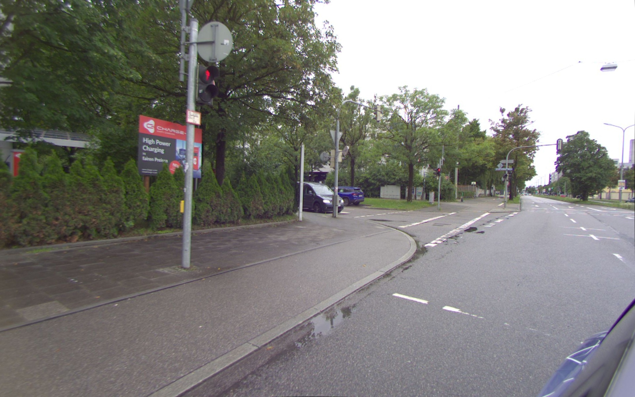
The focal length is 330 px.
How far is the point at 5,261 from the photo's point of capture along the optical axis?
4812mm

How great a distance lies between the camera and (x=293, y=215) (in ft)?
41.5

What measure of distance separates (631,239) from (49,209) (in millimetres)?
15543

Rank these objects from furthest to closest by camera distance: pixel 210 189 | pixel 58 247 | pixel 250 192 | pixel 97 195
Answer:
1. pixel 250 192
2. pixel 210 189
3. pixel 97 195
4. pixel 58 247

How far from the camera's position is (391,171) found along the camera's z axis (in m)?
41.8

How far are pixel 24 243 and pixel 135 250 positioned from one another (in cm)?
166

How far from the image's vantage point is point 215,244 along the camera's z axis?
22.7 ft

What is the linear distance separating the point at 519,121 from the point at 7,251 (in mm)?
55141

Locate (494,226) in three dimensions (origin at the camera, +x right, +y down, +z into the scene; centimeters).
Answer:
(747, 127, 1352)

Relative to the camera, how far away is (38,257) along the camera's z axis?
5.08 metres

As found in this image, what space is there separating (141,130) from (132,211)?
2.19 m

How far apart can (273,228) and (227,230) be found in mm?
1398

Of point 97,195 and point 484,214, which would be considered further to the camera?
point 484,214

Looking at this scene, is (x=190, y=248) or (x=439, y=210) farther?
(x=439, y=210)

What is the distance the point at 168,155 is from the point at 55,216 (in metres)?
3.39

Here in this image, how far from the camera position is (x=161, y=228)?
7644 millimetres

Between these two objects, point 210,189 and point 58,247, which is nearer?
point 58,247

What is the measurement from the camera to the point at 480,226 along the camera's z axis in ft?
44.4

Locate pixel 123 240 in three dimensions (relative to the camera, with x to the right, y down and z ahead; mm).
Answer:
(-3832, 890, 6618)

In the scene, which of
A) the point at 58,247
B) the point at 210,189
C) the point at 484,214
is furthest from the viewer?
the point at 484,214

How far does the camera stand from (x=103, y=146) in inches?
386

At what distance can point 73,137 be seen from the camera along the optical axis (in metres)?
16.7

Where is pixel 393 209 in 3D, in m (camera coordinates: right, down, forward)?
(5.77, 1.03, 23.78)
